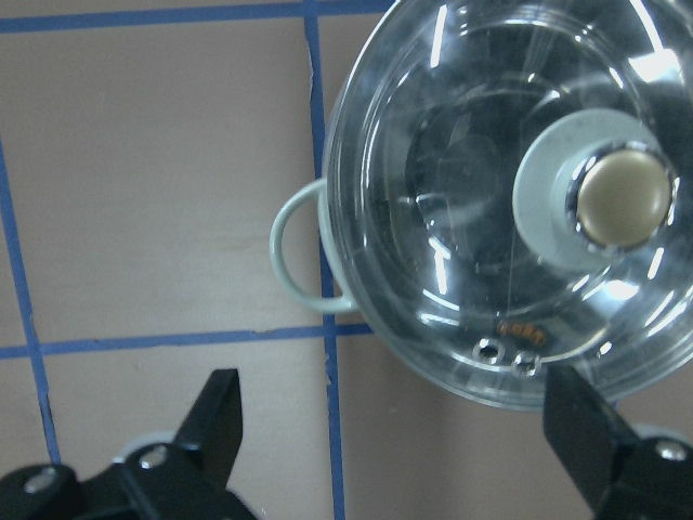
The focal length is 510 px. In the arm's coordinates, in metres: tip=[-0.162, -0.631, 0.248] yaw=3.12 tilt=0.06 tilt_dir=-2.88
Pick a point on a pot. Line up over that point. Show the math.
Pot: at (478, 230)
Spot straight below the gripper: (370, 292)
Gap right in the image: about 0.082 m
Gap up in the image: about 0.018 m
Image right, in the arm's axes = (cos(yaw), sin(yaw)) = (cos(3.12), sin(3.12)) = (-1.000, 0.022)
Image up, in the arm's axes = (-sin(yaw), cos(yaw)) = (-0.022, -1.000)
Move = gap right * image right + gap up * image up = 0.082 * (-1.000, 0.022) + 0.018 * (-0.022, -1.000) = (-0.082, -0.016) m
Goal = tip + move = (-0.162, -0.631) + (-0.082, -0.016) = (-0.244, -0.647) m
Length of the move = sqrt((-0.082)^2 + (-0.016)^2) = 0.084 m
Lined up before moving (within 0.02 m)? 0.084 >= 0.02, so no
